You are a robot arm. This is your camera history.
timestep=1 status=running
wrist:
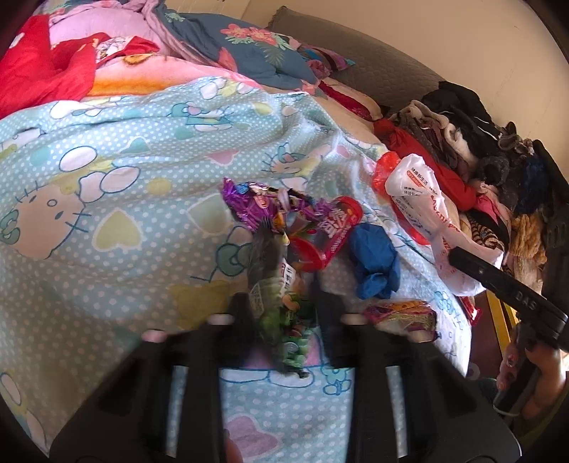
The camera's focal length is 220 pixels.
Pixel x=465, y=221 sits 0.739 m from the camera.
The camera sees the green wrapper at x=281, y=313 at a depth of 0.087 m.
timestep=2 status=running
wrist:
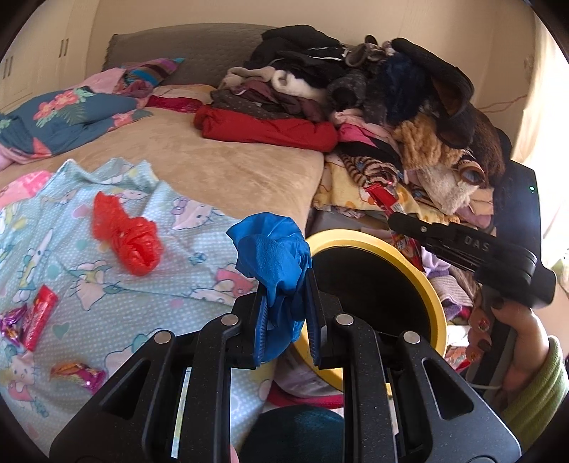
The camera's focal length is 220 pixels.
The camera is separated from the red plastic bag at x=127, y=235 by 0.218 m.
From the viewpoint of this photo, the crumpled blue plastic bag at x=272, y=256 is 0.100 m away.
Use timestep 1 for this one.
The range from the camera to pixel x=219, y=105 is 0.250 m.
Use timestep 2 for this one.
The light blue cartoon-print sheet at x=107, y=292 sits 0.194 m from the camera.
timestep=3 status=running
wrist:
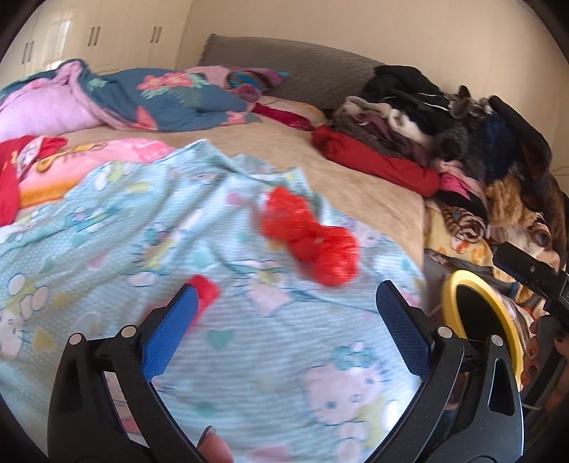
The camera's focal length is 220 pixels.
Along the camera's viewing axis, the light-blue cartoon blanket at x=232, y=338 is 0.179 m out.
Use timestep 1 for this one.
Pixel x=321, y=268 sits 0.144 m from the camera.
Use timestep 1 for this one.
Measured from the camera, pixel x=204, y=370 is 0.052 m away.
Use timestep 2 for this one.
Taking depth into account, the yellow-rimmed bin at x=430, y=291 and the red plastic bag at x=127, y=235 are 0.465 m apart.
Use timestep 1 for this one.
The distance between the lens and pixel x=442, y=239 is 0.174 m.
